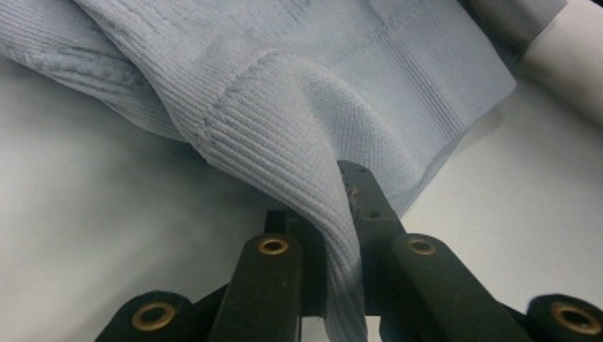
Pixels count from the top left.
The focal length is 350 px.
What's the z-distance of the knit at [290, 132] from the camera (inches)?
~3.3 inches.
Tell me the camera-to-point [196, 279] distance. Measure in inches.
~4.3 inches.
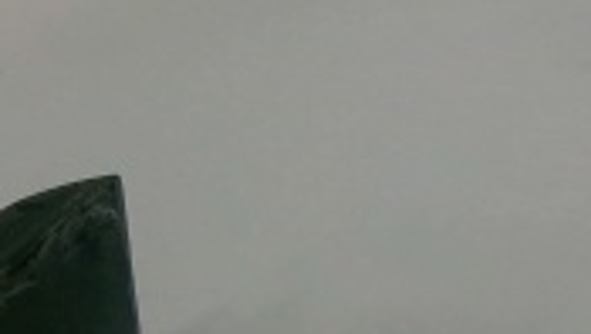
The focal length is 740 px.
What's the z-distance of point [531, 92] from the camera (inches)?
~8.6 inches.
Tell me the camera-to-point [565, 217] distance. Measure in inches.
~7.1 inches.
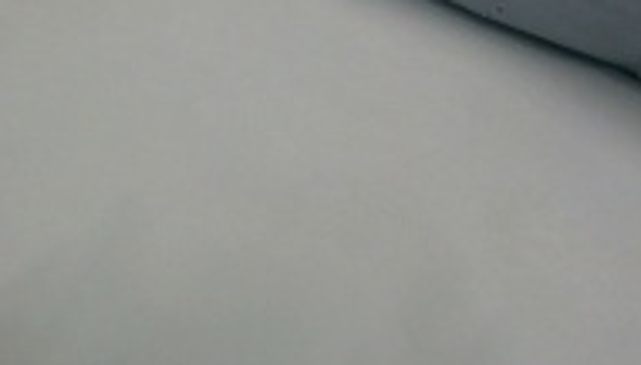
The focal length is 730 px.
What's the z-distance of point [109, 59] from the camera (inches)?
~9.3 inches.
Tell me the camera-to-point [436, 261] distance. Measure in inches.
~7.9 inches.
